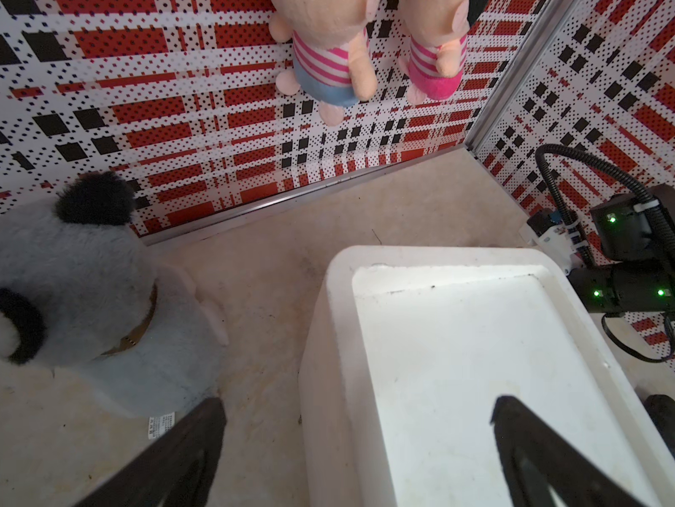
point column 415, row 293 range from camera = 185 mm
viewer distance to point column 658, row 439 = 160 mm
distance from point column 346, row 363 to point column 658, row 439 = 205 mm
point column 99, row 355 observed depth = 241 mm
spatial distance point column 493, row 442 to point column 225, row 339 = 306 mm
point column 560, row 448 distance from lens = 66 mm
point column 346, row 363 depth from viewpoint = 126 mm
